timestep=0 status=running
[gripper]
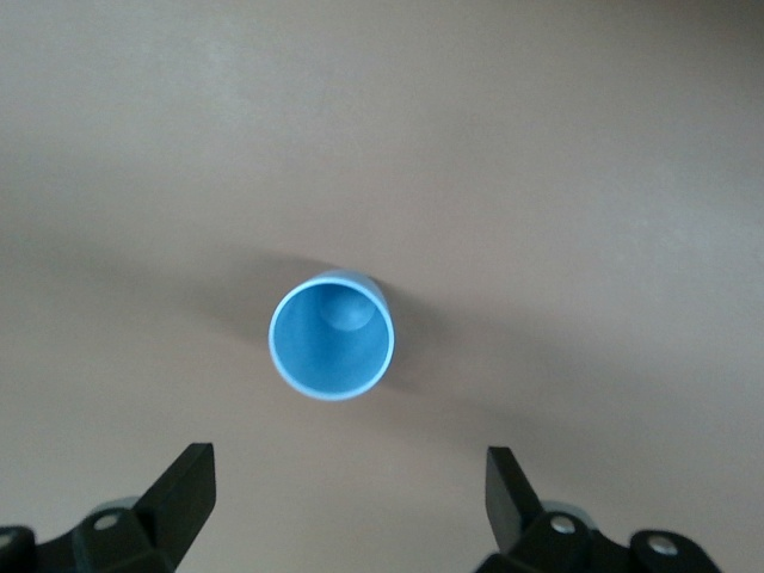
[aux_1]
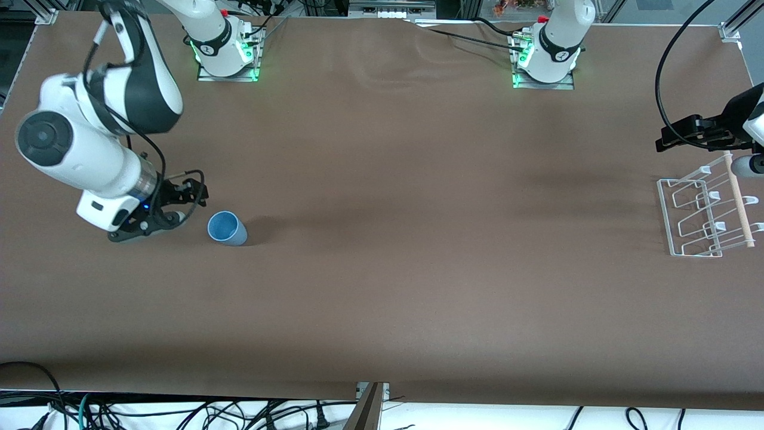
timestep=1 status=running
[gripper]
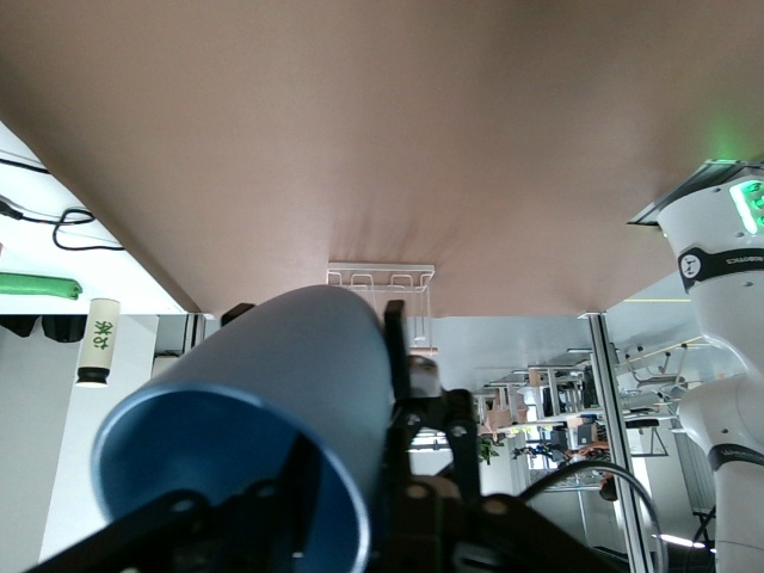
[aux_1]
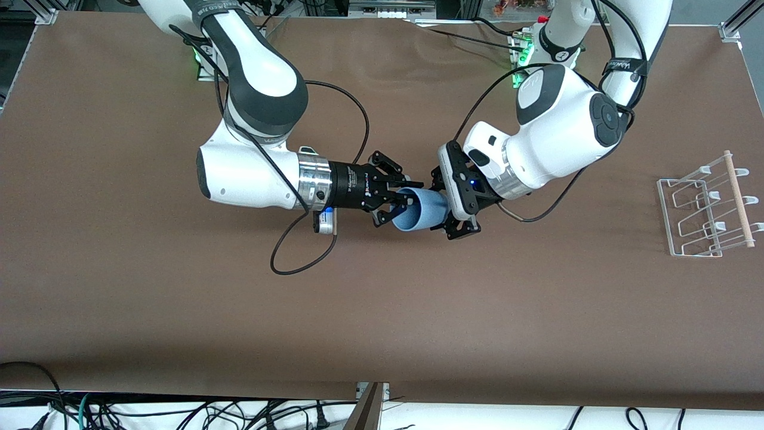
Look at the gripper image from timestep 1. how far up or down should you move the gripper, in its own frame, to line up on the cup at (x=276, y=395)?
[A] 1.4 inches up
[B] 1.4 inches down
A
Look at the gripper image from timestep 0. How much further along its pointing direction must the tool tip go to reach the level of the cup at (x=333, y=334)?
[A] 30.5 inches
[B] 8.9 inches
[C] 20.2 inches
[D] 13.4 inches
B
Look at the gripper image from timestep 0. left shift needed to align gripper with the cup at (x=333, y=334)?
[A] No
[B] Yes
B
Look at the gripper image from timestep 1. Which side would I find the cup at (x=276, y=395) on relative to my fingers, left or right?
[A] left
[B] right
A
